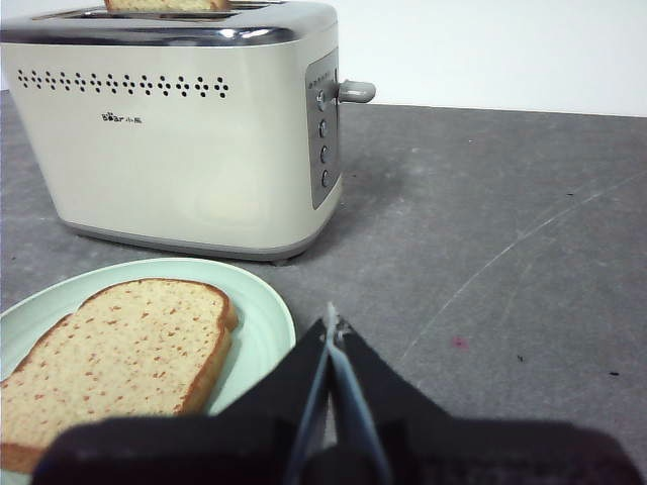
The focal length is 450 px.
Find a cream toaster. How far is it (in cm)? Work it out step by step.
Pixel: (183, 152)
Opposite edges: (26, 130), (339, 130)
Apparent size = 339 - 26 = 313 px
Actual size ≈ 24.2 cm
Distance from the camera = focal length * actual size / apparent size = 450 * 24.2 / 313 = 34.8 cm
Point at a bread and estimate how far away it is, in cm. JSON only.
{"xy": [112, 354], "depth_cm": 26.7}
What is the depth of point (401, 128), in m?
0.649
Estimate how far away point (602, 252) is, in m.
0.377
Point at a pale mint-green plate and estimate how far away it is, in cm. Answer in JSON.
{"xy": [265, 314], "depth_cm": 30.7}
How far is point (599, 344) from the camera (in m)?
0.292
